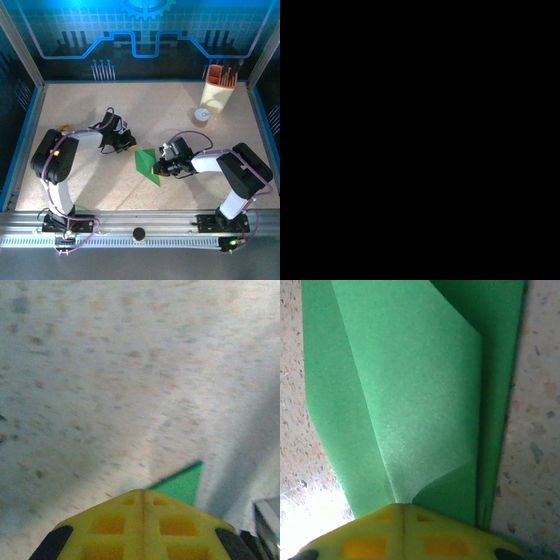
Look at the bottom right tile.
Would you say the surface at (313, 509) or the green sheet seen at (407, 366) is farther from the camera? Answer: The surface at (313, 509)
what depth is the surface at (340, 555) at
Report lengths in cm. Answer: 6 centimeters
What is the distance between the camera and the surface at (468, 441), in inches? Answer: 3 inches
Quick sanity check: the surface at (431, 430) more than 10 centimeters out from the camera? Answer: No
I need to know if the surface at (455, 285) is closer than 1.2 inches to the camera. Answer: No
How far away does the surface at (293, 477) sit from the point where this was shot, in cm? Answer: 17 centimeters
